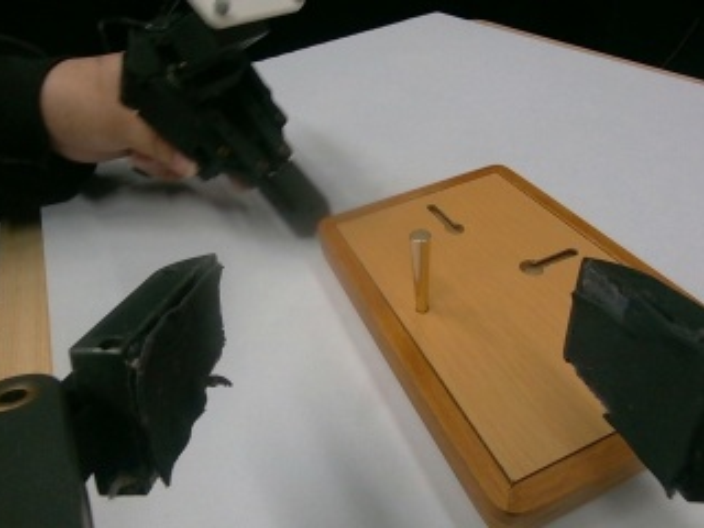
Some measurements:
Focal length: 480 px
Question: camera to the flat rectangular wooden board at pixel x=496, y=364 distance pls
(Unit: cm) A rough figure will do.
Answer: Roughly 19 centimetres.

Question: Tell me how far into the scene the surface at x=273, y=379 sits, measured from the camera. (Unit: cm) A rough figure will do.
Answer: Roughly 21 centimetres.

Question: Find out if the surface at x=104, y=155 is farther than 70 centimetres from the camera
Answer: No.

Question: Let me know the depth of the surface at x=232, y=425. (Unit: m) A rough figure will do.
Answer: Roughly 0.20 metres.

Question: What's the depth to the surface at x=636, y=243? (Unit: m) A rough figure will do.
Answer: Roughly 0.26 metres.

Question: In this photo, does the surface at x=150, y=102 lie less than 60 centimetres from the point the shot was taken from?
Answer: Yes.

